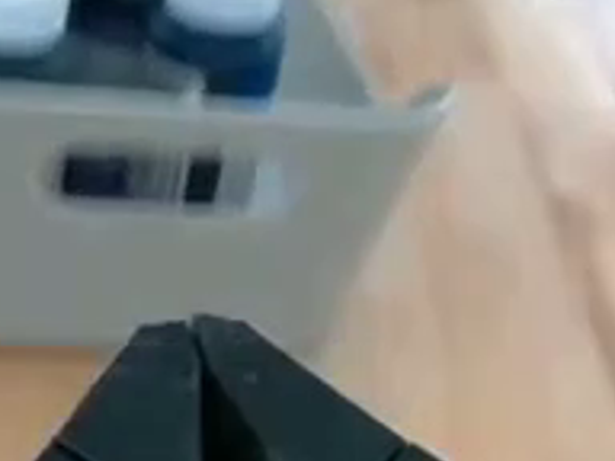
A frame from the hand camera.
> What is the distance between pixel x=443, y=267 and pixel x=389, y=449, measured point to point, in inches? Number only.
10.2
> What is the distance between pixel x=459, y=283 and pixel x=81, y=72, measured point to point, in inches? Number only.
5.7
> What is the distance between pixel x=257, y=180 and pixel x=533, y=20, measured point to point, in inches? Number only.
11.7
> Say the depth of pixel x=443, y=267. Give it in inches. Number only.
13.2
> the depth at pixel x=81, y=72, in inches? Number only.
9.3
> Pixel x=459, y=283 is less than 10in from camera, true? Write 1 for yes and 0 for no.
0
